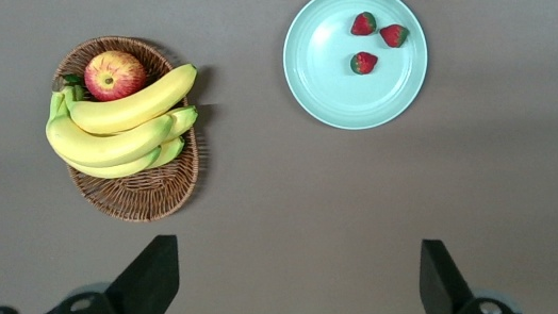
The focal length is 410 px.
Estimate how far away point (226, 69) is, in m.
0.611
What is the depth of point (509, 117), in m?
0.597
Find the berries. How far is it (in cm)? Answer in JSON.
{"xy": [364, 23], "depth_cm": 55.5}
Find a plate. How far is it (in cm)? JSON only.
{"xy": [333, 84], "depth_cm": 60.1}
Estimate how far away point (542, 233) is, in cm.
62.3
